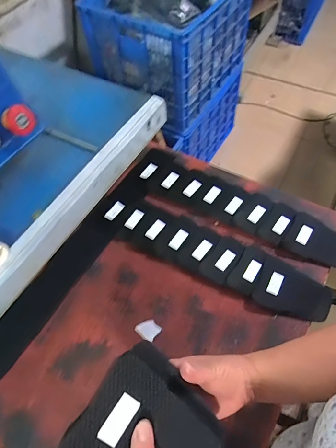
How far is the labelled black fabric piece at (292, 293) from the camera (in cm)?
56.9
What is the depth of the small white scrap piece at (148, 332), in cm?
54.4
